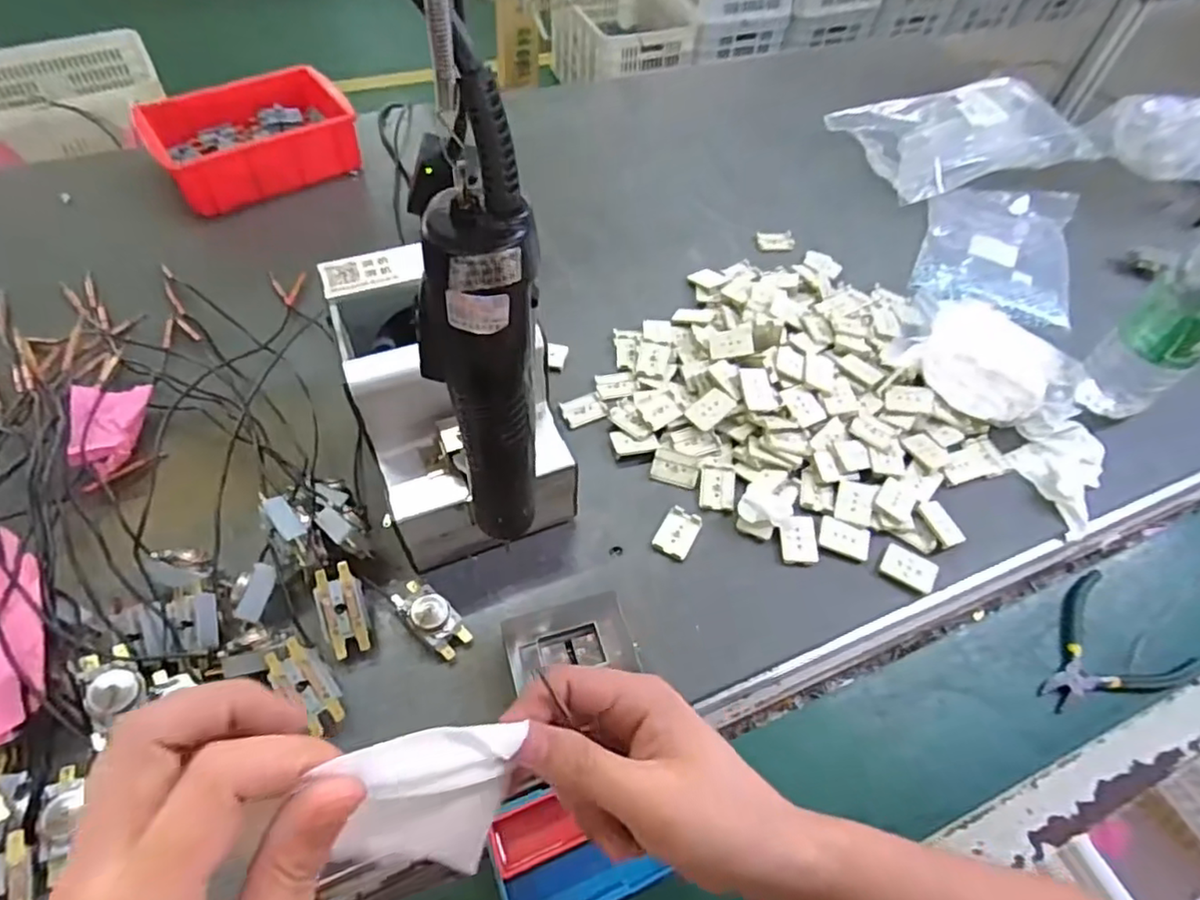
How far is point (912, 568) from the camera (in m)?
0.473
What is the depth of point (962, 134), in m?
0.746
